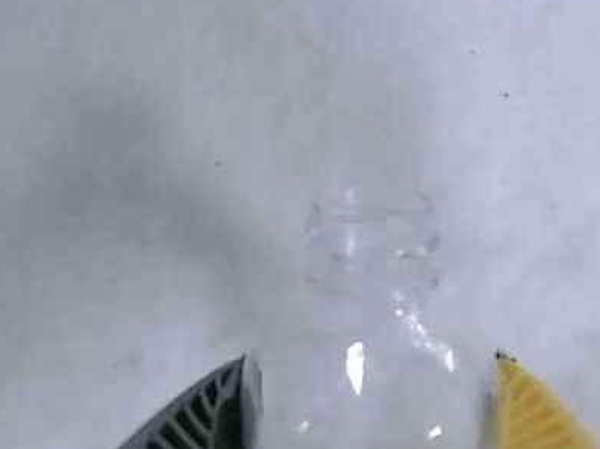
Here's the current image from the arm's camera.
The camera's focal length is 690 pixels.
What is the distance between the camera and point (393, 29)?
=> 15.3 centimetres.
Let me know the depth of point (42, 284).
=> 13.9 centimetres.
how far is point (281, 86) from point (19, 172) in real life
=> 5.5 centimetres.
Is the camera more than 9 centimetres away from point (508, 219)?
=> Yes.
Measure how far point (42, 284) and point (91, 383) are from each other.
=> 2.2 centimetres.
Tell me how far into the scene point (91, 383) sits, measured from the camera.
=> 13.9 centimetres.
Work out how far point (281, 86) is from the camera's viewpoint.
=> 14.8 centimetres.
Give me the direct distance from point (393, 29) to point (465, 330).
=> 6.8 centimetres.
